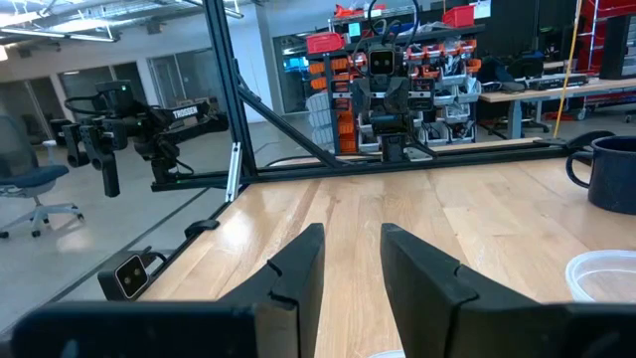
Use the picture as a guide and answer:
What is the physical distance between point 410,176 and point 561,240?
328mm

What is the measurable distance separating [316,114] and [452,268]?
2794 mm

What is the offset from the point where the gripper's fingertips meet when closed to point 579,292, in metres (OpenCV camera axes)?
(0.200, 0.072, 0.148)

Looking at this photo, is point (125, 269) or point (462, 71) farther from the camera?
point (462, 71)

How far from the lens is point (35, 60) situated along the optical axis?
15.778ft

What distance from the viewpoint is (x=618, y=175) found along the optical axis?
441 mm

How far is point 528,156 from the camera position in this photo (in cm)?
70.0

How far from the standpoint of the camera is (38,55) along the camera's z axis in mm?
4802

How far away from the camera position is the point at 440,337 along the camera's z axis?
0.064 m

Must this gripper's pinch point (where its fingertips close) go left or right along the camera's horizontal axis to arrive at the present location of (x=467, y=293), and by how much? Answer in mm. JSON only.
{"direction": "right", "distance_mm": 18}

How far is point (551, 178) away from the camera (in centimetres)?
59.1

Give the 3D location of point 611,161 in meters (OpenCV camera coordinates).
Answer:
(0.407, -0.027, 0.444)

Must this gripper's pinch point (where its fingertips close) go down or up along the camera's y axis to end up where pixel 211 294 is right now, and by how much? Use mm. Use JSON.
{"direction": "down", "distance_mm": 124}

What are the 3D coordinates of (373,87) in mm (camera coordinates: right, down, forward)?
(97, -171, 586)

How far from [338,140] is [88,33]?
4.602 meters

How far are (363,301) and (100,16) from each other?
586.0 cm

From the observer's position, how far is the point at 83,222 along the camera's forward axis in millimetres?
3166

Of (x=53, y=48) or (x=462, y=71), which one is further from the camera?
(x=53, y=48)

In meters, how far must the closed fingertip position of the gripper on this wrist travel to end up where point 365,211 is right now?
0.469

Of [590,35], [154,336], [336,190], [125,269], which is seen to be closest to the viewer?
[154,336]

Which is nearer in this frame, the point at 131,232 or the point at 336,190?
the point at 336,190

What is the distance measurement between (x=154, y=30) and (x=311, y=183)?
5385 millimetres

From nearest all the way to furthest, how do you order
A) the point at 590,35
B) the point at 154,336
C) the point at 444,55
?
1. the point at 154,336
2. the point at 444,55
3. the point at 590,35

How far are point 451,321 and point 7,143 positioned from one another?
3578 mm

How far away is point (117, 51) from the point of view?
4928 millimetres

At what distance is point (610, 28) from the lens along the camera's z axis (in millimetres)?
2082

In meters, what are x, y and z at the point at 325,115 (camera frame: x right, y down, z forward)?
(0.047, -0.557, 2.768)
